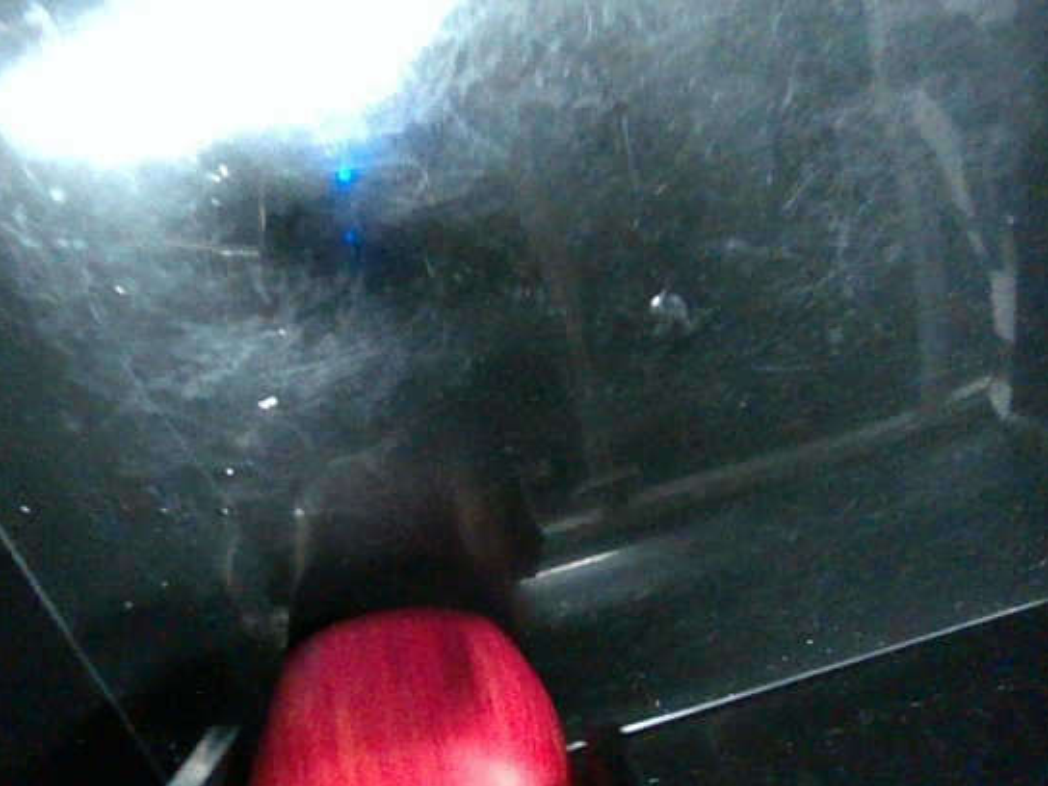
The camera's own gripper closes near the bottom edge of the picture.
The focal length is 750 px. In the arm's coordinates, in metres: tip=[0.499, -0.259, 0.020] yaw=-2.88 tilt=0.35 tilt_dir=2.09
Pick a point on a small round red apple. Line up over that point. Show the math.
Small round red apple: pixel (413, 771)
Spot straight below the gripper: (413, 675)
Offset right in the image ≈ -0.001 m
Offset up in the image ≈ 0.027 m (measured parallel to the ground, though from here the point appears below the landing spot)
Image right, in the arm's axes = (cos(yaw), sin(yaw)) = (cos(-2.88), sin(-2.88)) = (-0.966, -0.259)
Image up, in the arm's axes = (-sin(yaw), cos(yaw)) = (0.259, -0.966)
Move = offset right · image right + offset up · image up = -0.001 · (-0.966, -0.259) + 0.027 · (0.259, -0.966) = (0.008, -0.026) m
Goal = tip + move = (0.499, -0.259) + (0.008, -0.026) = (0.507, -0.285) m
Length of the move = √(0.008² + (-0.026)²) = 0.027 m
Lined up before the move (within 0.02 m)? 0.027 ≥ 0.02, so no
